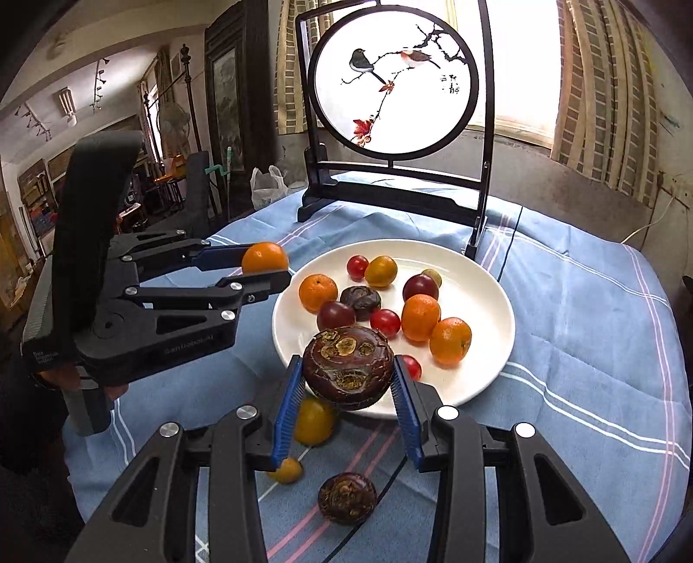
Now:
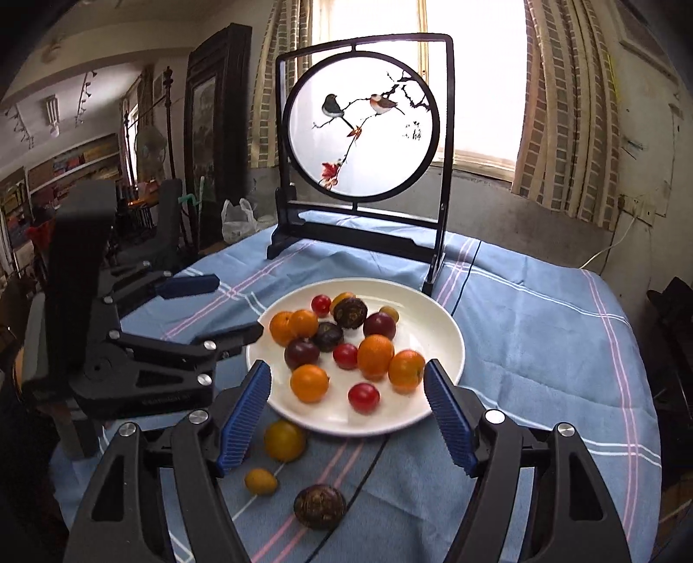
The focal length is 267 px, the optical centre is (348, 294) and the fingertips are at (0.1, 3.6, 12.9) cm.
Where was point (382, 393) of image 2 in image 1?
[423, 366]
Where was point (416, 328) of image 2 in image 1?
[461, 294]
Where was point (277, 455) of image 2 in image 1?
[303, 438]
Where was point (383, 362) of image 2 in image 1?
[426, 329]
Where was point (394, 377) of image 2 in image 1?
[436, 349]
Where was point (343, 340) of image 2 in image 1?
[380, 306]
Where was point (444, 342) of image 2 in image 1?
[491, 311]
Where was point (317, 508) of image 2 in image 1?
[344, 502]
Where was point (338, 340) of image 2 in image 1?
[375, 307]
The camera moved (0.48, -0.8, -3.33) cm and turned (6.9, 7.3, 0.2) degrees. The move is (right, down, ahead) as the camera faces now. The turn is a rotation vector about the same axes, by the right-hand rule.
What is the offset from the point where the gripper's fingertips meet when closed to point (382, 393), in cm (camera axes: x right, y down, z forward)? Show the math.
Same point in image 1: (423, 366)
Lens distortion: small
With the camera's turn undone = (423, 366) rotated by (-6.9, -7.3, -0.2) degrees = (390, 399)
Disparity in x = 390 - 382 = 8 px, too small to triangulate
Depth by eye ≈ 26.7 cm
Right of the camera ≈ 3.6 cm
Down from the camera ≈ 10.4 cm
From the fingertips = (right, down, depth) - fingertips = (3.6, 10.4, 26.7) - (0.1, 3.6, 12.9) = (3.5, 6.8, 13.8) cm
Is that point where the fingertips would close? no
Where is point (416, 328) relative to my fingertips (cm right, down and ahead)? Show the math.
Same point in image 1: (461, 294)
Lens distortion: small
With the camera's turn undone = (461, 294) rotated by (-6.9, -7.3, -0.2) degrees = (423, 325)
Disparity in x = 423 - 416 = 7 px, too small to triangulate
Depth by eye ≈ 34.9 cm
Right of the camera ≈ 9.2 cm
Down from the camera ≈ 4.5 cm
From the fingertips = (right, down, depth) - fingertips = (9.2, 4.5, 34.9) - (0.1, 3.6, 12.9) = (9.1, 0.9, 22.0) cm
Is that point where the fingertips would close? no
